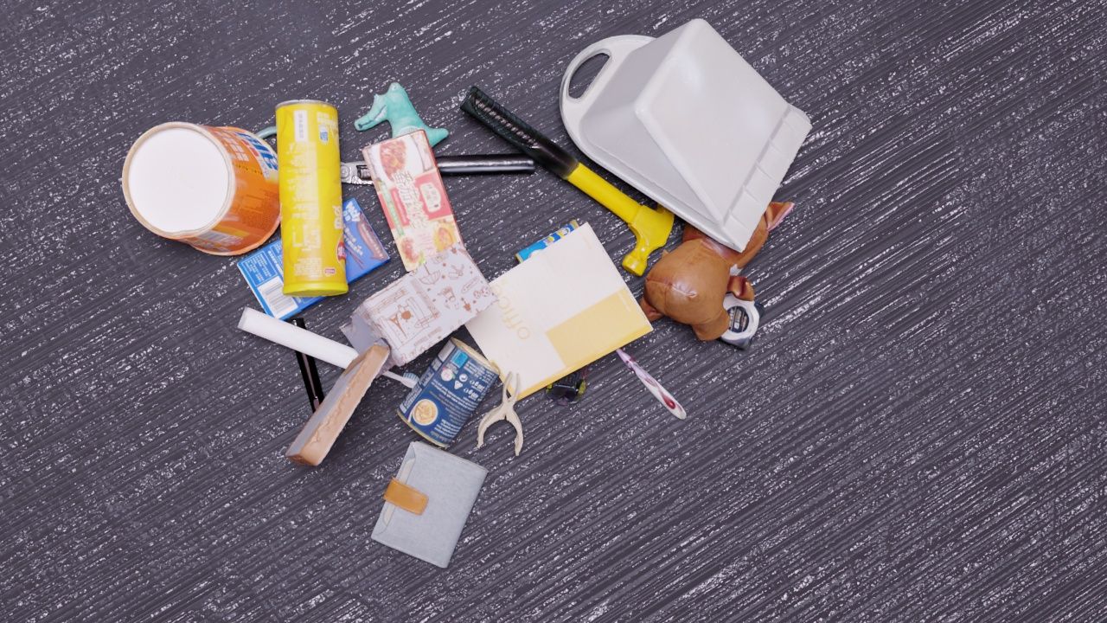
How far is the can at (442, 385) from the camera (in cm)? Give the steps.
Edges: (477, 352), (417, 433)
Physical size across the line of sight ≈ 12.0 cm
Apparent size = √((477 - 417)² + (433 - 352)²) = 101 px
Focal length ≈ 790 px
Distance from the camera = focal length × physical size / apparent size = 790 × 12.0 / 101 = 93.9 cm
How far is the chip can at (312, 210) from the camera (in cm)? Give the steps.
Edges: (307, 100), (316, 296)
Physical size across the line of sight ≈ 22.1 cm
Apparent size = √((316 - 307)² + (296 - 100)²) = 196 px
Distance from the camera = focal length × physical size / apparent size = 790 × 22.1 / 196 = 89.1 cm
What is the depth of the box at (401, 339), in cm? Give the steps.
Edges: (285, 456), (482, 274)
Physical size across the line of sight ≈ 28.7 cm
Apparent size = √((482 - 285)² + (456 - 274)²) = 268 px
Distance from the camera = focal length × physical size / apparent size = 790 × 28.7 / 268 = 84.6 cm
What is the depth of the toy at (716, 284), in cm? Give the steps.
Edges: (771, 202), (729, 344)
Physical size across the line of sight ≈ 17.9 cm
Apparent size = √((771 - 729)² + (344 - 202)²) = 148 px
Distance from the camera = focal length × physical size / apparent size = 790 × 17.9 / 148 = 95.5 cm
